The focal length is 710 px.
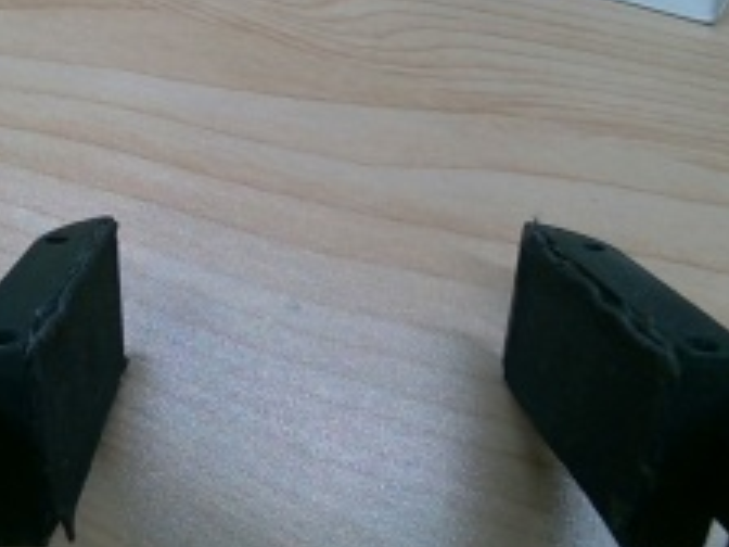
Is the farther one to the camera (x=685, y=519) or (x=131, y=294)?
(x=131, y=294)

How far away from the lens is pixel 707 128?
149 mm

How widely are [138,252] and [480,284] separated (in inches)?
2.23

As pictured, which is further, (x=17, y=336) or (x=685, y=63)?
(x=685, y=63)

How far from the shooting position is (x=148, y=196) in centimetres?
12.2

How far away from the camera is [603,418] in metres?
0.077

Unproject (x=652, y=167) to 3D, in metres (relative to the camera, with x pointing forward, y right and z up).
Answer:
(0.141, 0.053, 0.020)

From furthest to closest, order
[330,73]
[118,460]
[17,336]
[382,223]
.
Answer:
[330,73] > [382,223] > [118,460] > [17,336]

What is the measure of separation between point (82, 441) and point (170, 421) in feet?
0.079

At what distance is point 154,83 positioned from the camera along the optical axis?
5.47 inches

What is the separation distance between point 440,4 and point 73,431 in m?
0.131

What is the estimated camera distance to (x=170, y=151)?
128 millimetres

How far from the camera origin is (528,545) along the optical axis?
0.316 ft

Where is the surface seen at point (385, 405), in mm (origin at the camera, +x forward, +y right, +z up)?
(105, 3, -19)

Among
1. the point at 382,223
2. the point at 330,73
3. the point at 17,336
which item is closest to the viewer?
the point at 17,336

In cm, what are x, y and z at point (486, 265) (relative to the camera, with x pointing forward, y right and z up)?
(12.2, 2.0, 0.1)

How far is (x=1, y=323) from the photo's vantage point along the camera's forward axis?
0.064m

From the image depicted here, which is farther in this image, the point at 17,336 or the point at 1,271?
the point at 1,271

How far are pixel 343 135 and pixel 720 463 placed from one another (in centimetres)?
8.7

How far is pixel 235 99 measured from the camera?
139 mm

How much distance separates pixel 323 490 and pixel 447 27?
10.8 centimetres

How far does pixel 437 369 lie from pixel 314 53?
0.077 metres

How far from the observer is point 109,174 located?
0.123 metres
